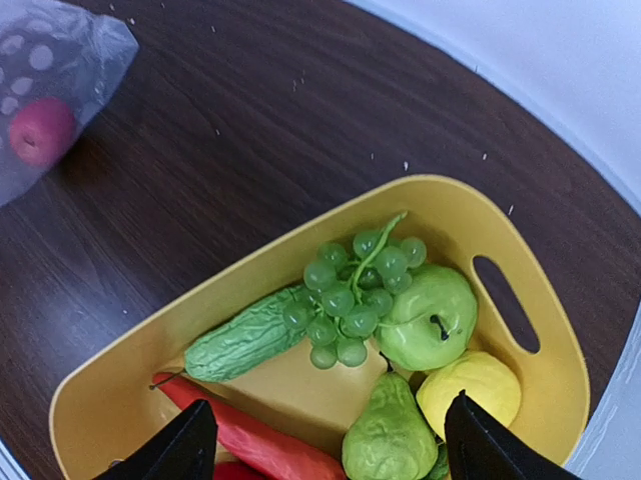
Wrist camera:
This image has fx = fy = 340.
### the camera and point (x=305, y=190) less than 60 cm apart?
Yes.

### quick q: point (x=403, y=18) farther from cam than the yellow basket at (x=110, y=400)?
Yes.

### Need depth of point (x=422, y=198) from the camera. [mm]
Approx. 188 mm.

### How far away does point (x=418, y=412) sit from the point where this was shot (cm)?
Approx. 21.8 cm.

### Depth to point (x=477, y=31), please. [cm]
Approx. 30.7 cm.

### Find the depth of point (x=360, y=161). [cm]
Approx. 30.1 cm.

